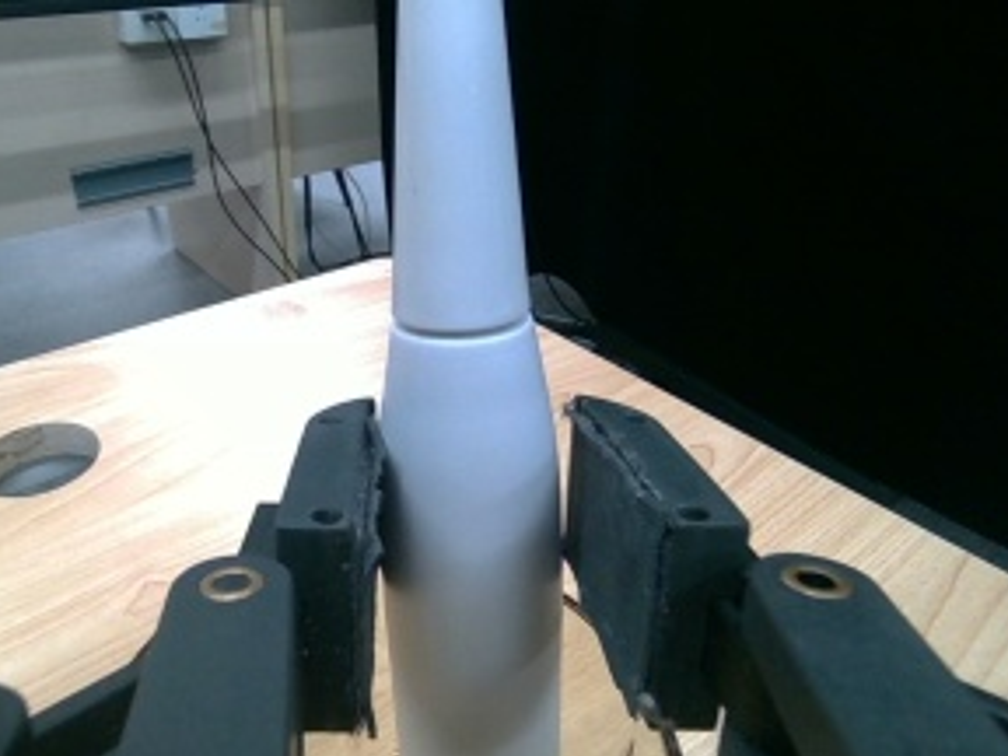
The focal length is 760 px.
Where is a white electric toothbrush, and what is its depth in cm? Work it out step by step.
Location: (463, 411)
Edge pixels: (383, 421), (550, 417)
Apparent size = sqrt((550 - 383)^2 + (421 - 417)^2) = 167 px
Physical size: about 2.1 cm
Distance = focal length * physical size / apparent size = 760 * 2.1 / 167 = 9.6 cm
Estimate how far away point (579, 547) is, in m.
0.098
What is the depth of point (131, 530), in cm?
27.3
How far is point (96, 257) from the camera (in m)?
1.921
